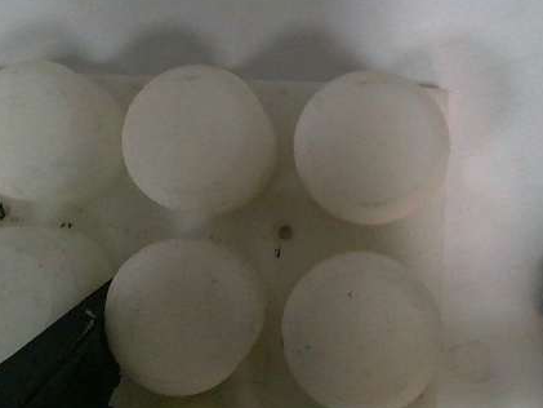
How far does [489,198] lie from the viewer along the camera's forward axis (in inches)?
4.25

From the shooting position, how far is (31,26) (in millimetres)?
126

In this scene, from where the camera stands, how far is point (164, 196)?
0.088 metres

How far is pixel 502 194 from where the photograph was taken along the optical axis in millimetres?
107

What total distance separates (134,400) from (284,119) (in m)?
0.061

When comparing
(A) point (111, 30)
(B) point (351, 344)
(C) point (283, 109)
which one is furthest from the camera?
(A) point (111, 30)

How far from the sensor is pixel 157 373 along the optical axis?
0.278 ft

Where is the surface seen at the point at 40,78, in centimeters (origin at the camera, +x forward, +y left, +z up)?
(9.2, 4.1, 2.3)

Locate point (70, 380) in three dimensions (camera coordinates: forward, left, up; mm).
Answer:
(79, 30, -26)

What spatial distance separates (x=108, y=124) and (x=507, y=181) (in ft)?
0.270

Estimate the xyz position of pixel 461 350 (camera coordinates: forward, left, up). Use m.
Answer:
(0.108, -0.040, -0.031)

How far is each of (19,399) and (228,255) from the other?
37 millimetres

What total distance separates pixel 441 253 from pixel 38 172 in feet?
0.254

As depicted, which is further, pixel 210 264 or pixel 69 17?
pixel 69 17

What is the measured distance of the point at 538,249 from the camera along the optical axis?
10.6 centimetres

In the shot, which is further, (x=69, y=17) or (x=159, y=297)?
(x=69, y=17)

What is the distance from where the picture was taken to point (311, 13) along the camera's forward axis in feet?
0.378

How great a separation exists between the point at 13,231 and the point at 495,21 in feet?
0.352

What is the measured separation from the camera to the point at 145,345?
8.5 cm

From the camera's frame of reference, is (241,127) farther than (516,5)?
No

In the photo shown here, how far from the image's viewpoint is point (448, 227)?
0.357 feet

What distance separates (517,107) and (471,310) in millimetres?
44

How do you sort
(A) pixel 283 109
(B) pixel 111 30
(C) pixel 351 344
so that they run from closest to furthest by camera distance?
(C) pixel 351 344 → (A) pixel 283 109 → (B) pixel 111 30
